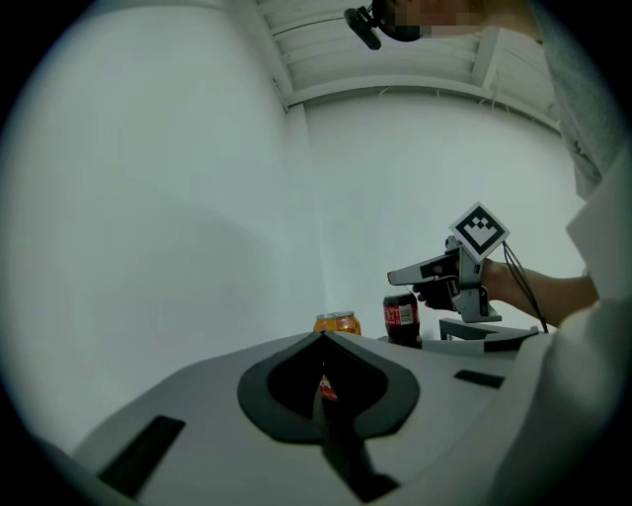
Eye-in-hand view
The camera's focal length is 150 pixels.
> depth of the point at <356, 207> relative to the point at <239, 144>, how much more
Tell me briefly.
By about 28.4 cm.
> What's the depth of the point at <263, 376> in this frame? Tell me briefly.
About 5.0 cm from the camera.
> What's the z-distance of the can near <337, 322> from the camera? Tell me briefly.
17.2 cm, roughly.
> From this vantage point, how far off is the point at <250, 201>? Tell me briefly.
Somewhere near 43.0 cm.
